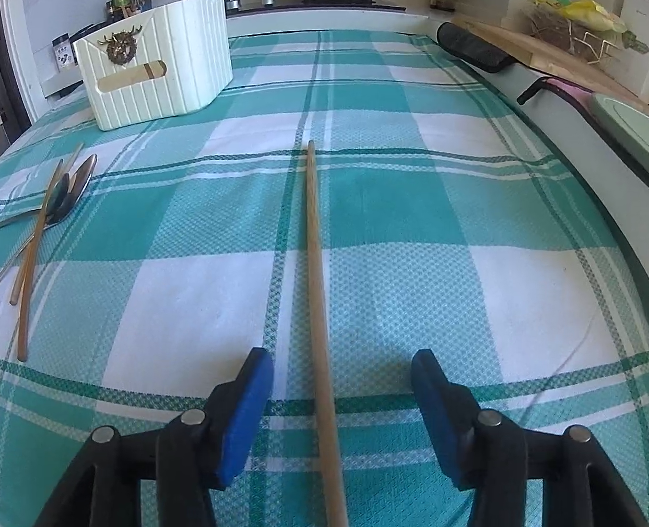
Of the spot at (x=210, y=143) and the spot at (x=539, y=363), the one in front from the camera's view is the spot at (x=539, y=363).
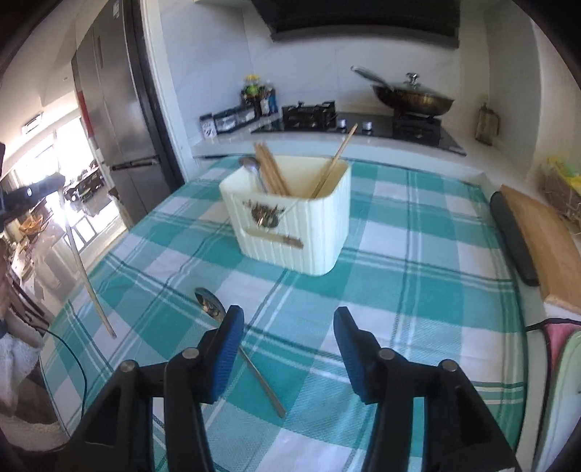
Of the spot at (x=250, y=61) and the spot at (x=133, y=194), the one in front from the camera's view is the spot at (x=250, y=61).
